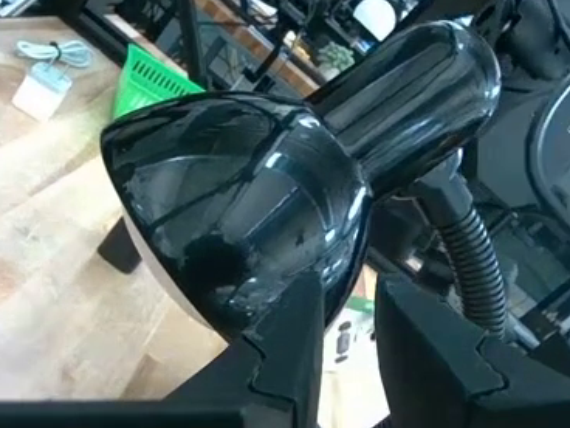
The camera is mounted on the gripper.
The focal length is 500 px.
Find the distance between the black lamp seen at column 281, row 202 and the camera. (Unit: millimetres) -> 191
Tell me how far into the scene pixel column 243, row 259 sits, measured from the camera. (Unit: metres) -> 0.187
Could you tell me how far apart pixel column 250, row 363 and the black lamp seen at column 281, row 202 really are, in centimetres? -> 12.6
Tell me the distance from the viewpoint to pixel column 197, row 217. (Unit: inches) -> 7.3
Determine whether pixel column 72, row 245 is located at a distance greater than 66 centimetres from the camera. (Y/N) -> N.
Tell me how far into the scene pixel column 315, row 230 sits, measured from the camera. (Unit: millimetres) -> 193
